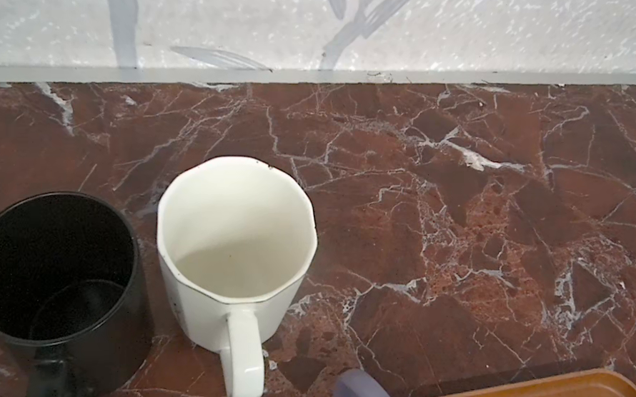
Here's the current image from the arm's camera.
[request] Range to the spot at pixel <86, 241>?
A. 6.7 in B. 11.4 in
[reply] B
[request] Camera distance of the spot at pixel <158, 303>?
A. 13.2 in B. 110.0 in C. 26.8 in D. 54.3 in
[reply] A
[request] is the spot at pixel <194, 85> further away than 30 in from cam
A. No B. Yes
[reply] A
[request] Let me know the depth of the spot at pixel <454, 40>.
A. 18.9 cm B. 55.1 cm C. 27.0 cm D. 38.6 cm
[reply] B
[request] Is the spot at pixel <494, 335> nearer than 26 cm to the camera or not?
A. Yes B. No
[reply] B
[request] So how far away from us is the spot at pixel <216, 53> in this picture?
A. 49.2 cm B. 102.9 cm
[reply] A
